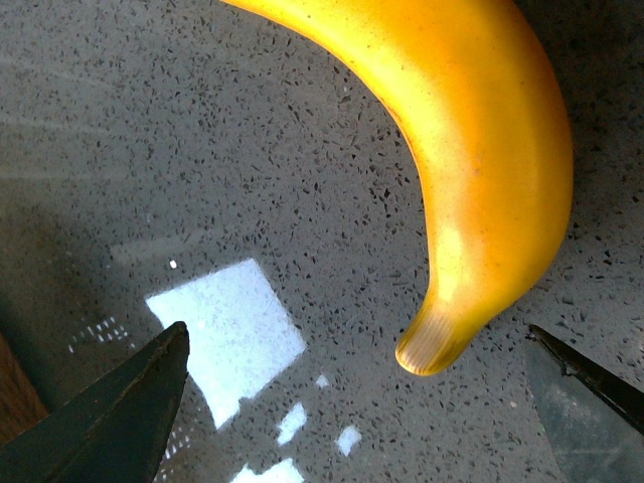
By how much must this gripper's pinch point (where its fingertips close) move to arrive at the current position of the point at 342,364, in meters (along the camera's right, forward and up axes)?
(0.000, 0.061, -0.026)

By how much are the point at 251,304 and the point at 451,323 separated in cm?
9.0

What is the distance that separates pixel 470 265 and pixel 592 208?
48 millimetres

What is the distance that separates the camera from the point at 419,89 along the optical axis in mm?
98

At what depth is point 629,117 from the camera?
4.42 inches

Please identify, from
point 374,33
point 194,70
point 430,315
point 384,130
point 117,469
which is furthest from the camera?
point 194,70

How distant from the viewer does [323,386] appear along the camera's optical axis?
167 mm

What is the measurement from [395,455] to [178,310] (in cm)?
11.6

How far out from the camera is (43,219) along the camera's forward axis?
0.727 ft

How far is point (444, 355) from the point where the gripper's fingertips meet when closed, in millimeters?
36

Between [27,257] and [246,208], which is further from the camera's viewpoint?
[27,257]

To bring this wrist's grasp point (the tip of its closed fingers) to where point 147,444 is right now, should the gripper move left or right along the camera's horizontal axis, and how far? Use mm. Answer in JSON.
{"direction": "left", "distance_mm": 43}

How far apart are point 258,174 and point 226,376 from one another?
0.095 metres

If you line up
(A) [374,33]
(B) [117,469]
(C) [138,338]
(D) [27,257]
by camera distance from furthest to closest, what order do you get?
1. (D) [27,257]
2. (C) [138,338]
3. (A) [374,33]
4. (B) [117,469]

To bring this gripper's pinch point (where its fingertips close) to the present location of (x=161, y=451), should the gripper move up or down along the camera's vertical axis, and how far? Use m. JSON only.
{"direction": "down", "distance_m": 0.022}

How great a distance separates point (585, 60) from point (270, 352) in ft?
0.501

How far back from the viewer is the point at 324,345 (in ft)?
0.536

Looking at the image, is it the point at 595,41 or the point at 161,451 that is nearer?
the point at 161,451

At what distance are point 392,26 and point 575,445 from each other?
0.101m

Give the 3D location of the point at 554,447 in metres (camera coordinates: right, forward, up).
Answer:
(0.052, 0.088, -0.045)

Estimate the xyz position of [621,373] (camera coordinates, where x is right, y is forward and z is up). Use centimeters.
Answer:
(9.3, 12.3, -4.0)

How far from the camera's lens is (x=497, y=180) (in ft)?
0.312

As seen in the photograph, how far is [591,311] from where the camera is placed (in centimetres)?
12.4

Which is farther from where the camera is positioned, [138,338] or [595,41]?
[138,338]

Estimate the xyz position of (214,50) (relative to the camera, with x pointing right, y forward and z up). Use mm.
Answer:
(-43, 161, 79)

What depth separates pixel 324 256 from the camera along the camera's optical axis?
6.17 inches

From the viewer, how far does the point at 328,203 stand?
0.153 m
